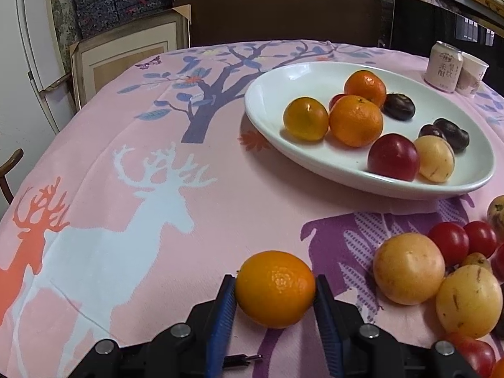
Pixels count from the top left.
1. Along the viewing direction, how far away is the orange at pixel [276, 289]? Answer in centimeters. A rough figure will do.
It's 10 centimeters away.
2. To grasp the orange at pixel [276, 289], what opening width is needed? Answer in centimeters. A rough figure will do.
Around 3 centimeters, I'd say.
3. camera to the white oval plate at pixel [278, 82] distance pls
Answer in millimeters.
261 millimeters or so.
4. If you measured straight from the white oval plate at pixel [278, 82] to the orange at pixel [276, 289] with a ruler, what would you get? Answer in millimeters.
approx 242 millimeters
